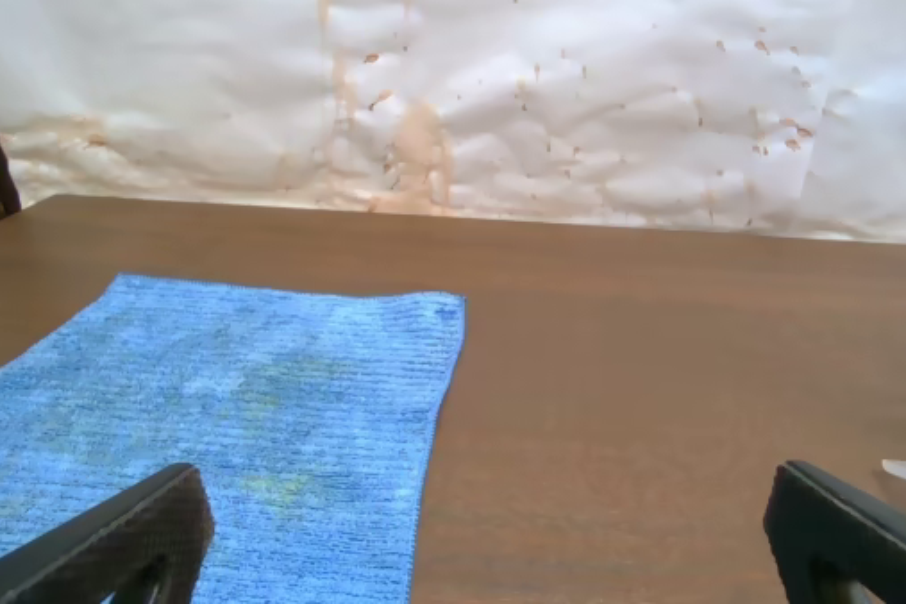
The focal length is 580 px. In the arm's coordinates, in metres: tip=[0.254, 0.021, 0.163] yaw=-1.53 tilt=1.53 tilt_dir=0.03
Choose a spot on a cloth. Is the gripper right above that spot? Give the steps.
Cloth: at (201, 427)
Where the gripper would land: below the picture
Error right in the picture ≈ -0.166 m
Error up in the picture ≈ 0.180 m
Picture right, in the arm's axes = (cos(yaw), sin(yaw)) = (cos(-1.53), sin(-1.53)) = (0.041, -0.999)
Picture up, in the arm's axes = (-sin(yaw), cos(yaw)) = (0.999, 0.041)
Move = error right * picture right + error up * picture up = -0.166 * (0.041, -0.999) + 0.180 * (0.999, 0.041) = (0.173, 0.173) m
Target = tip + move = (0.254, 0.021) + (0.173, 0.173) = (0.427, 0.194) m
Distance to move = sqrt(0.173^2 + 0.173^2) = 0.245 m
Lined up (within 0.02 m)? 0.245 >= 0.02, so no
